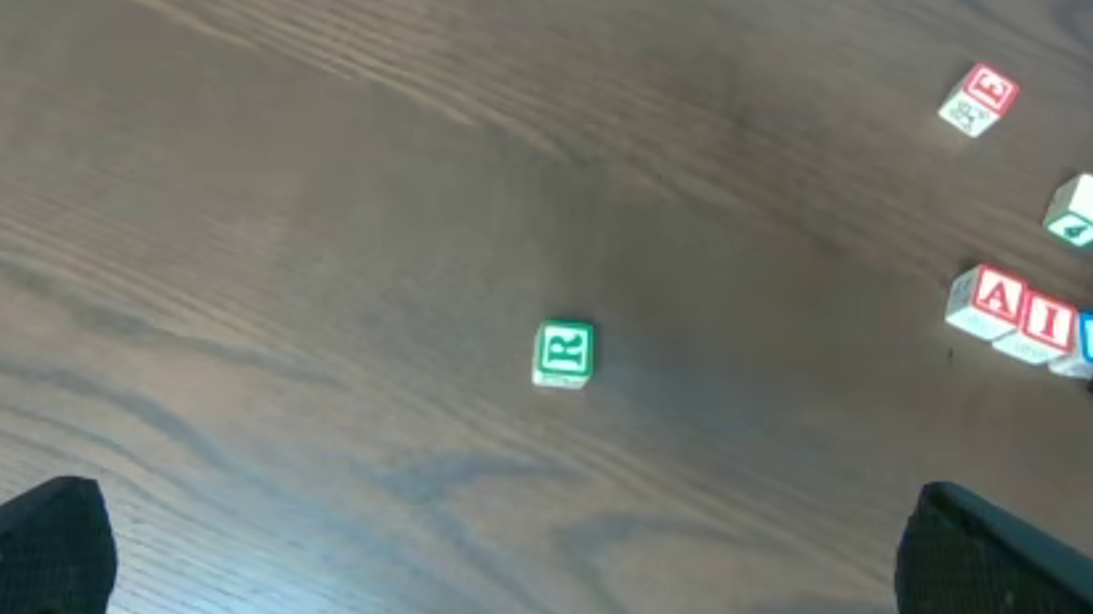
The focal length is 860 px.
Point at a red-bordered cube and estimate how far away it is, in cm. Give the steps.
Pixel: (1041, 340)
Opposite edges: (1027, 362), (1051, 301)
Size in pixels = sqrt((1051 - 1027)**2 + (362 - 301)**2) = 66 px
Real size ~ 3.9 cm
Depth = focal length * real size / size in pixels = 860 * 3.9 / 66 = 50.8 cm
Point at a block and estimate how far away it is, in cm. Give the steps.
Pixel: (988, 295)
Opposite edges: (971, 331), (1001, 272)
Size in pixels = sqrt((1001 - 971)**2 + (331 - 272)**2) = 66 px
Real size ~ 3.9 cm
Depth = focal length * real size / size in pixels = 860 * 3.9 / 66 = 50.8 cm
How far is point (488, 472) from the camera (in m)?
0.474
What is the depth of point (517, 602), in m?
0.451
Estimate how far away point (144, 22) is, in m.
0.570
